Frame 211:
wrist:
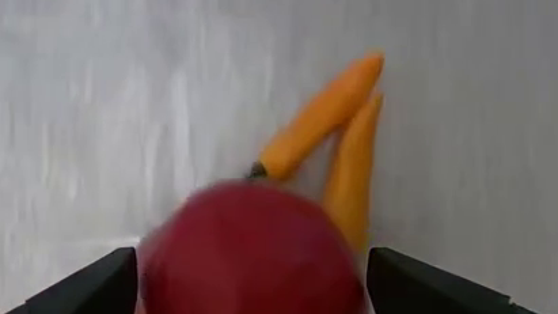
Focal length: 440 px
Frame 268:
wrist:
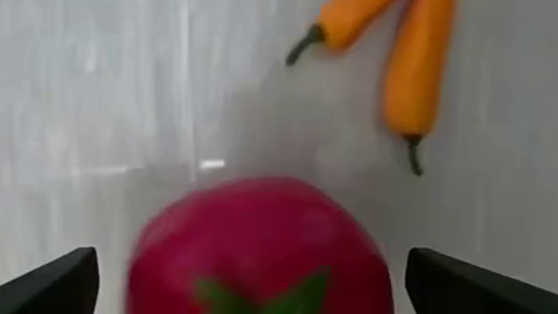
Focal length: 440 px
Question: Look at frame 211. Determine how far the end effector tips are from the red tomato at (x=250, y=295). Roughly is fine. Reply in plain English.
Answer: The red tomato at (x=250, y=295) is 14 mm away.

